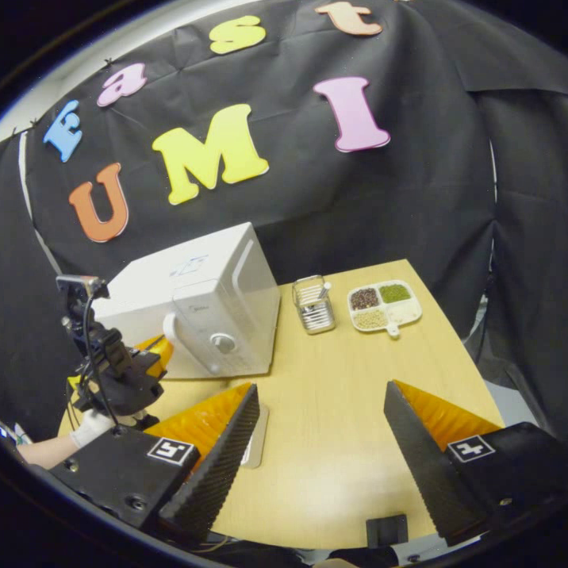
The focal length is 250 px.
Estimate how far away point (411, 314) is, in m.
0.515
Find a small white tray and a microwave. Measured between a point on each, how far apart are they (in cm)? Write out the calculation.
Small white tray: pixel (398, 319), depth ≈ 51.5 cm
Microwave: pixel (193, 293), depth ≈ 35.8 cm
Offset across the image ≈ 37.2 cm
Depth offset = 51.5 - 35.8 = 15.7 cm
Total distance = sqrt(offset across the image^2 + depth offset^2) = sqrt(37.2^2 + 15.7^2) = 40.4 cm
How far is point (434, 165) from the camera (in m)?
0.635
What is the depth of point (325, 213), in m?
0.753
